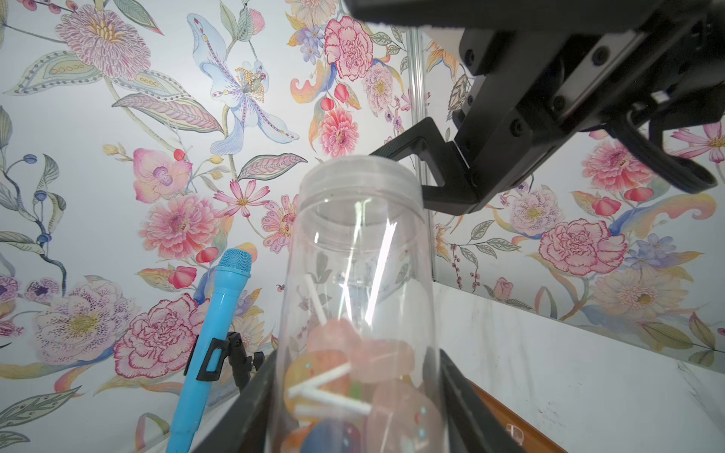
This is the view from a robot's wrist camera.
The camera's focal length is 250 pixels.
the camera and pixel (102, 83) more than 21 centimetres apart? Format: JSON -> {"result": true}
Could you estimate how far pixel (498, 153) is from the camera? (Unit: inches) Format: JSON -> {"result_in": 5.0}
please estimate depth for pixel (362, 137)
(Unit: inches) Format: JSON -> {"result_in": 28.8}
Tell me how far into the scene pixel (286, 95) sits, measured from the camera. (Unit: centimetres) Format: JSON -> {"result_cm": 58.2}
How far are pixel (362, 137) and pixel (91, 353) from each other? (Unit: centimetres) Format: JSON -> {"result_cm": 69.0}
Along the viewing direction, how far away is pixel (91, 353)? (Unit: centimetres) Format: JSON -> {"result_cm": 40.6}
